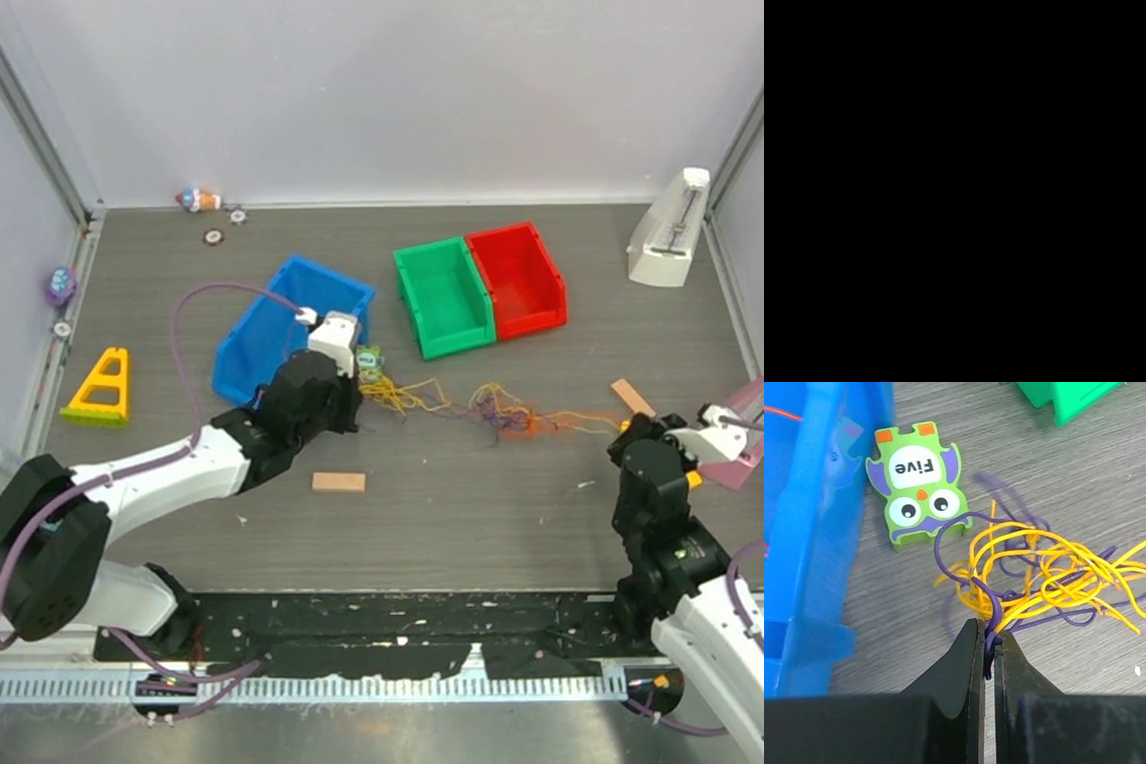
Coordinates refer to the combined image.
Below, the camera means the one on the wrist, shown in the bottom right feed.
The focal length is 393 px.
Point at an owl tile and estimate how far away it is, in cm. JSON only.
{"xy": [914, 486], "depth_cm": 22.6}
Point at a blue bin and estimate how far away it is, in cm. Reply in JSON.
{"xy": [809, 554], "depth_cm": 12.5}
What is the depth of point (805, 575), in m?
0.124
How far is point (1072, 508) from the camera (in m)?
0.261
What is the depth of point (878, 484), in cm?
22.2
